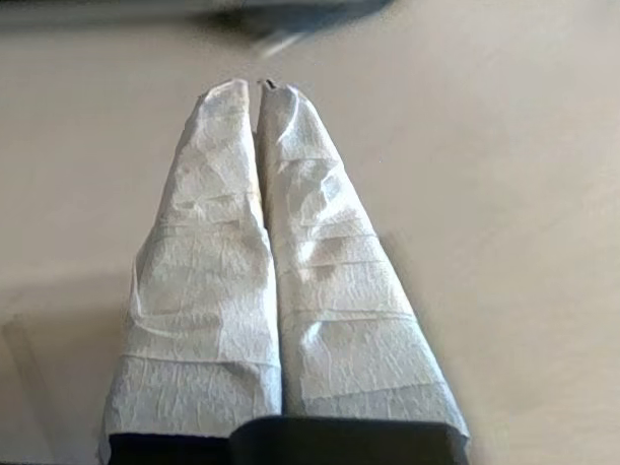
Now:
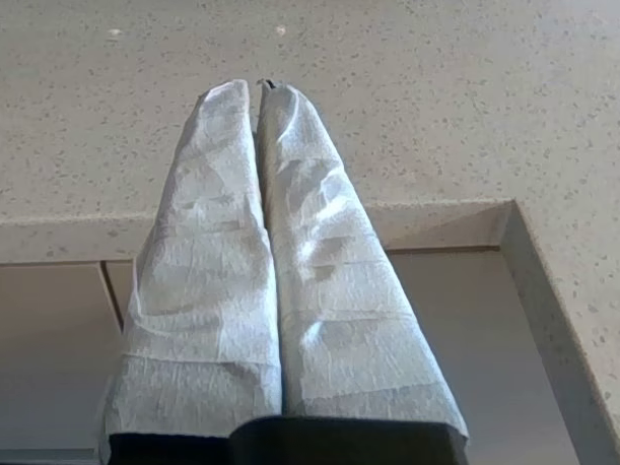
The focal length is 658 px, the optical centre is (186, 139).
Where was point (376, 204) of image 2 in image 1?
hidden
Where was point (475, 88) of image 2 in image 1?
[346, 133]
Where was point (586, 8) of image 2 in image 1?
[438, 54]
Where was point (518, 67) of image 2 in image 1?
[382, 111]
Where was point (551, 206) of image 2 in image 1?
[414, 238]
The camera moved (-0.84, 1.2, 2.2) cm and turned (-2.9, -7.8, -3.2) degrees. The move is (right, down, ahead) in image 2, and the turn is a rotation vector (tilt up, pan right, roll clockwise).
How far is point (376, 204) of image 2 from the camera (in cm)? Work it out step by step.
Match in image 1: hidden, so can't triangulate
Depth: about 32.2 cm
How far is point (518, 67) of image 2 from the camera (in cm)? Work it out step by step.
Match in image 1: (382, 111)
Lens distortion: small
Without the rotation = (382, 111) rotated by (2.9, 7.8, 3.2) degrees = (487, 89)
Disparity in x = 487 - 518 = -31 px
Pixels from centre = 487 - 186 = 301 px
Depth = (focal length * move right - pixels from centre * move ahead) / disparity = (658 * (-0.84) - 301 * 2.2) / (-31) = (-552.72 - 662.2) / (-31) = -1214.92 / (-31) = 39.2 cm
